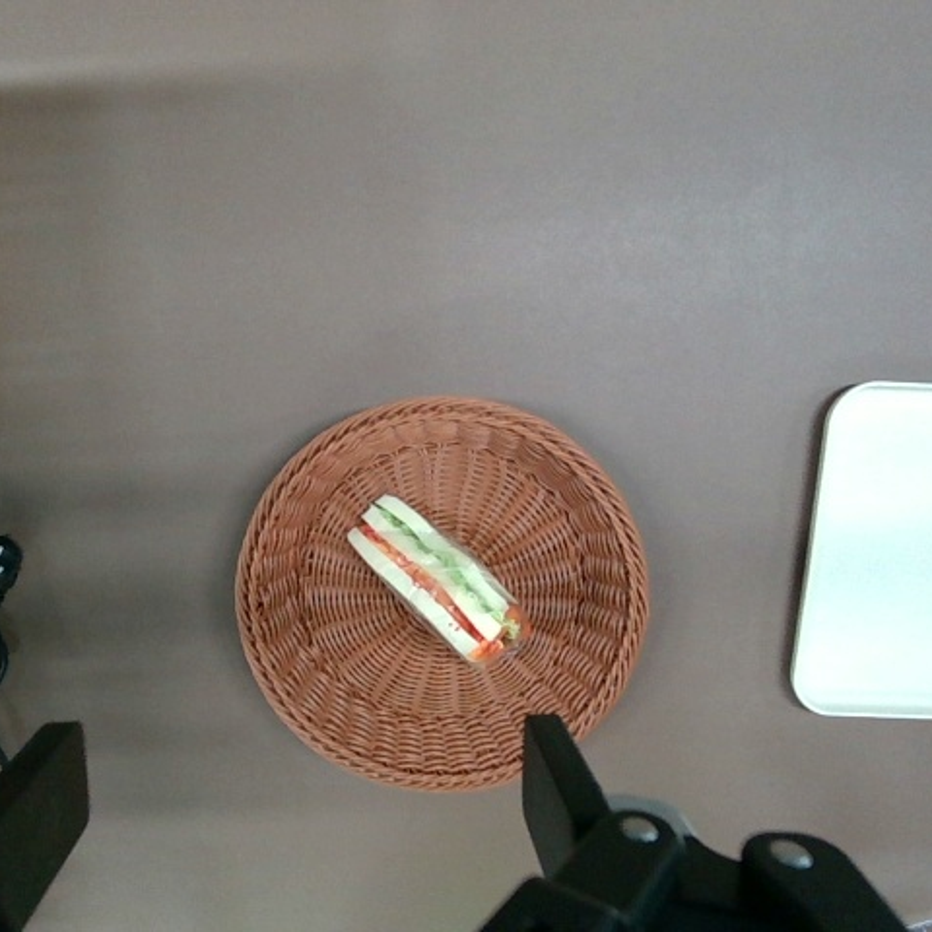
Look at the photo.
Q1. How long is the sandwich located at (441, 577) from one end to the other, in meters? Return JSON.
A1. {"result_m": 0.141}

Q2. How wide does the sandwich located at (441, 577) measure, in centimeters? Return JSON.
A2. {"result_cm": 5.1}

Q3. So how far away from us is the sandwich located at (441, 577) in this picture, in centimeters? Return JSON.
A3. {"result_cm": 48.7}

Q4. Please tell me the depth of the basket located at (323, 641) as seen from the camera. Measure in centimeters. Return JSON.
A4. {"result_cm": 58.6}

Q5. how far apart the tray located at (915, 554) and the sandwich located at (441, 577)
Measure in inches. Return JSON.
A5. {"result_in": 15.1}

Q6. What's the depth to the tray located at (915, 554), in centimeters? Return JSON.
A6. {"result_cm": 58.0}

